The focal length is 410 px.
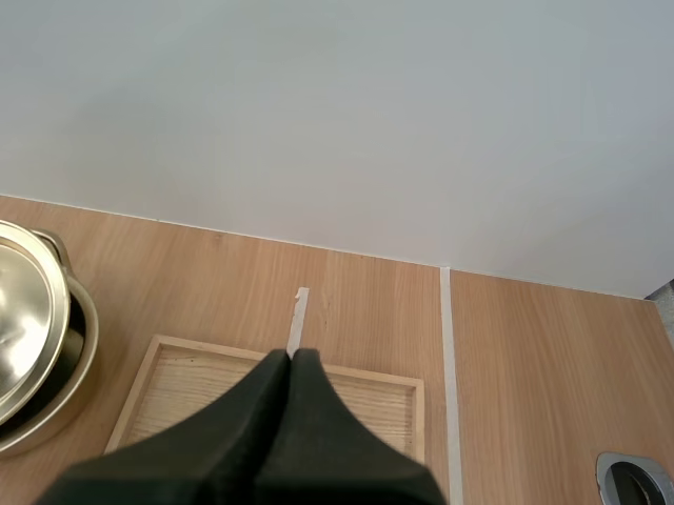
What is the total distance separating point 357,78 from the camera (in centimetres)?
31.2

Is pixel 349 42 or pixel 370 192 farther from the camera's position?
pixel 370 192

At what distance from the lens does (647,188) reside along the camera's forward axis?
0.367 metres

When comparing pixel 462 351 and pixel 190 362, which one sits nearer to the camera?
pixel 190 362

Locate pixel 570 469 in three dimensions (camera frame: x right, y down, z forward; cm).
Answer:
(21.6, 20.0, 37.9)

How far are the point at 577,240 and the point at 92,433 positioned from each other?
506 millimetres

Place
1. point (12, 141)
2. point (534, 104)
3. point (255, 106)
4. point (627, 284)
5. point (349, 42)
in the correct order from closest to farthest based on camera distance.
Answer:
point (349, 42) < point (534, 104) < point (255, 106) < point (12, 141) < point (627, 284)

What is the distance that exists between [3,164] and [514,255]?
1.873 ft

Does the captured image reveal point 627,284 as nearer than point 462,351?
No

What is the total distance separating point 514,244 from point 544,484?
0.776ft

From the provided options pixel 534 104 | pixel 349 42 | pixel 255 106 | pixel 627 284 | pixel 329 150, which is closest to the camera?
pixel 349 42

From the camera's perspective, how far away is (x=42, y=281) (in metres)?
0.323

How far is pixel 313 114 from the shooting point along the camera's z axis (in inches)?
13.50

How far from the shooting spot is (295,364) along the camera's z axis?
0.108 meters

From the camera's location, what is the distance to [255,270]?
464mm

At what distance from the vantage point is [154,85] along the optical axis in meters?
0.336

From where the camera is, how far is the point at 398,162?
374 millimetres

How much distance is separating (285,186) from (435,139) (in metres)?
0.155

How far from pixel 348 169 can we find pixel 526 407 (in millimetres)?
297

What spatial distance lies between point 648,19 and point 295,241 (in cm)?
36.6

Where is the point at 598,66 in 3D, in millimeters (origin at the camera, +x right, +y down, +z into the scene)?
(183, -134, 285)

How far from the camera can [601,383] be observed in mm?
434

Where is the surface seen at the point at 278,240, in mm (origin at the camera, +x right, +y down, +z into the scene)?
(-73, -20, 491)
